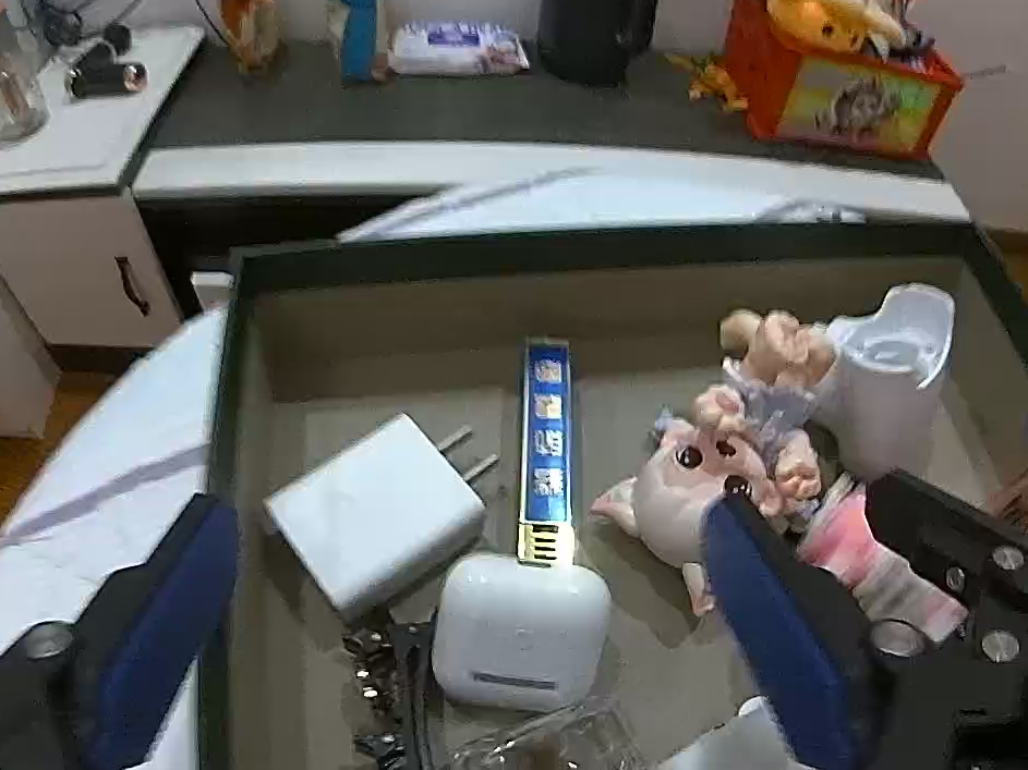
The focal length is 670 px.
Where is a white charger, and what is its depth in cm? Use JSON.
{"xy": [371, 529], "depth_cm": 17.1}
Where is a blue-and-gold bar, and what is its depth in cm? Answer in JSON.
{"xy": [547, 453], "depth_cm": 18.8}
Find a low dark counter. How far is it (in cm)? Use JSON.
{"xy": [536, 110], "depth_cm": 86.1}
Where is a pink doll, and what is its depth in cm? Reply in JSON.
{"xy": [744, 464], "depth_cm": 16.5}
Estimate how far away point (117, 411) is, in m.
0.22
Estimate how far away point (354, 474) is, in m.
0.18
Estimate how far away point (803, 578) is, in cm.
8.2
